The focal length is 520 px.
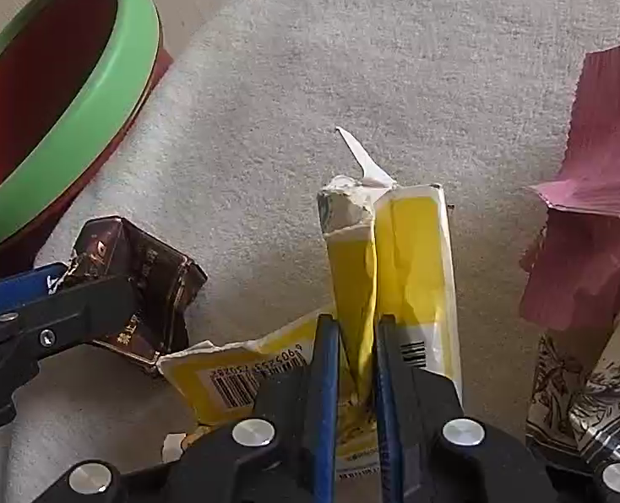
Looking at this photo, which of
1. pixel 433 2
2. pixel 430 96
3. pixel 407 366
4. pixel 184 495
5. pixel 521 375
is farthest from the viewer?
pixel 433 2

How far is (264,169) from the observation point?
21.2cm

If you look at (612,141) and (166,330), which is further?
(166,330)

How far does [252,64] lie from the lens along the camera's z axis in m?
0.244

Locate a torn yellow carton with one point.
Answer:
(409, 262)

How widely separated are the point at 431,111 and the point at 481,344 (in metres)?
0.093

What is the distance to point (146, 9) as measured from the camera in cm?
28.3

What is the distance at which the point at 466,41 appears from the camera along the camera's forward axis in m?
0.198

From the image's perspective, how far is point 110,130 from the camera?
255mm

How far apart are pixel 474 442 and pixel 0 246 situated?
0.852 ft

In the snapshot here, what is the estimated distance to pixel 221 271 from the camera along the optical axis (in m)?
0.201

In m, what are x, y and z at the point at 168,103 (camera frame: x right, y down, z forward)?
(-0.074, -0.075, 0.253)

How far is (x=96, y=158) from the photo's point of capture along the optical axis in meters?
0.254

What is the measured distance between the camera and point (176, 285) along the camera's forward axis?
7.44 inches

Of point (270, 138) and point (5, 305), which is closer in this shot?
point (5, 305)

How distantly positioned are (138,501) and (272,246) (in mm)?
130

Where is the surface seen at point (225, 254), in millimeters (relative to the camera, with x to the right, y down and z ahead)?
(-33, 1, 204)

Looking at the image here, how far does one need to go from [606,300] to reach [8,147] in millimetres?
473
